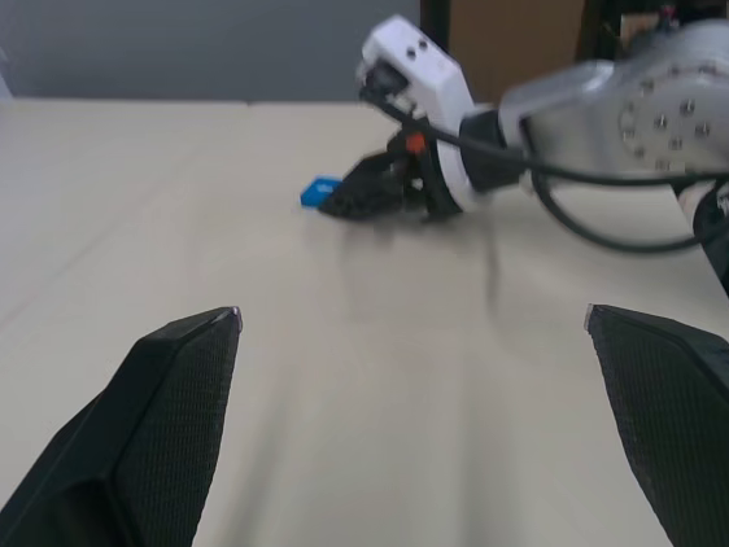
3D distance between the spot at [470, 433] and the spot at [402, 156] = 176 millimeters
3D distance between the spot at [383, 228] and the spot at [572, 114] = 146 millimeters
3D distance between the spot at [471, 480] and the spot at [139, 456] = 169 millimeters
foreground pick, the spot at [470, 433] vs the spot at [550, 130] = the spot at [470, 433]
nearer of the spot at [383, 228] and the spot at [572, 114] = the spot at [572, 114]
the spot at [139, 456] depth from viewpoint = 62 millimeters
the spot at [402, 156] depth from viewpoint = 321 millimeters
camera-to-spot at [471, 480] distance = 203 millimeters
